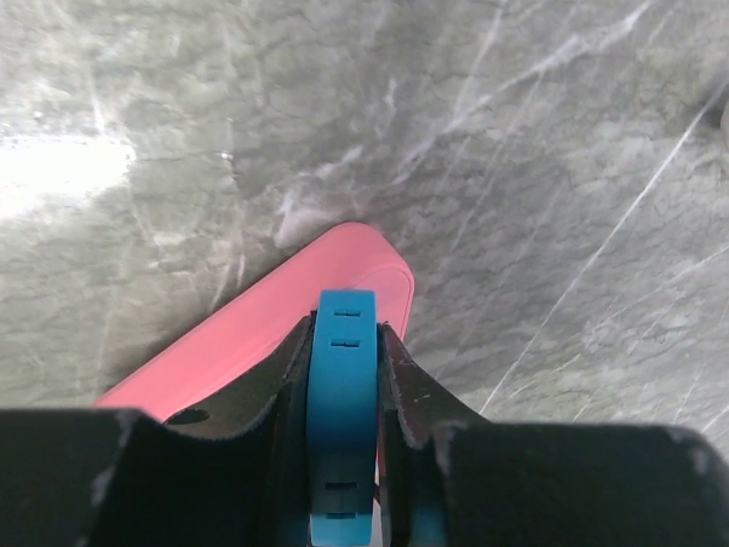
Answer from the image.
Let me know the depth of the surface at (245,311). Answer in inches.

It's 7 in away.

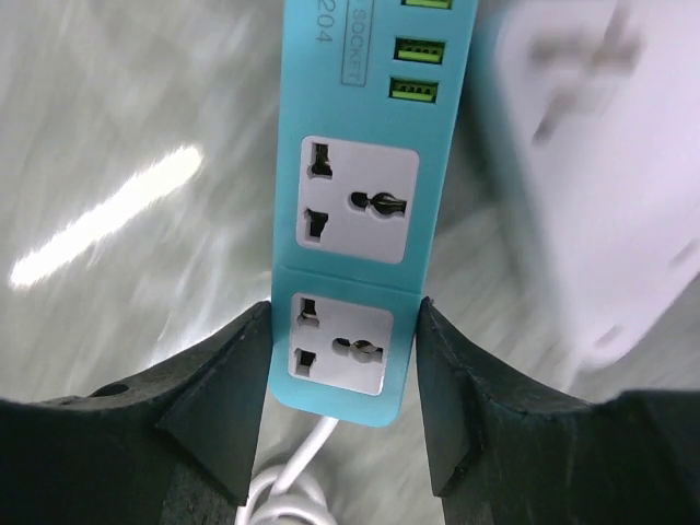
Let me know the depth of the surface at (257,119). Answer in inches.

It's 6 in away.

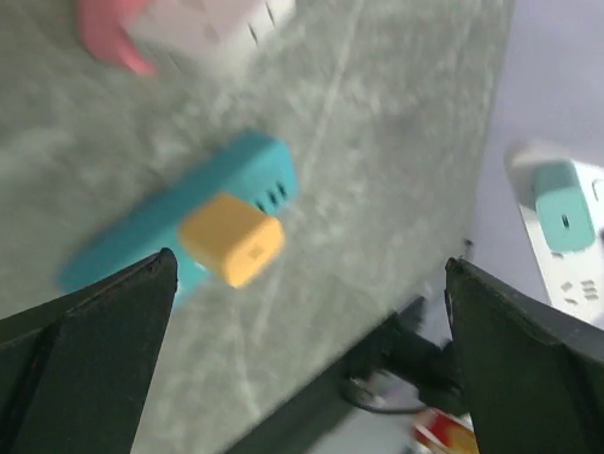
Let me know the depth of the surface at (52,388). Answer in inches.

It's 3 in away.

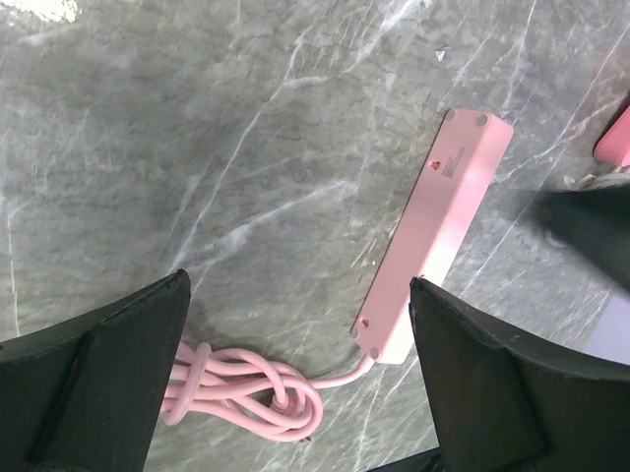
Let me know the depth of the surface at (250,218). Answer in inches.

It's 9 in away.

